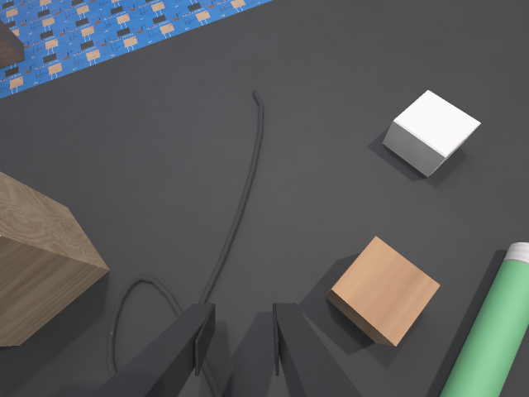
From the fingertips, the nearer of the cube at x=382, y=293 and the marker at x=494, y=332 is the cube.
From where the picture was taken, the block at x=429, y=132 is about 16 cm away.
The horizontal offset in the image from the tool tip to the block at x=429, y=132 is 10 cm to the right.
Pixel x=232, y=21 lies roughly 22 cm from the fingertips.
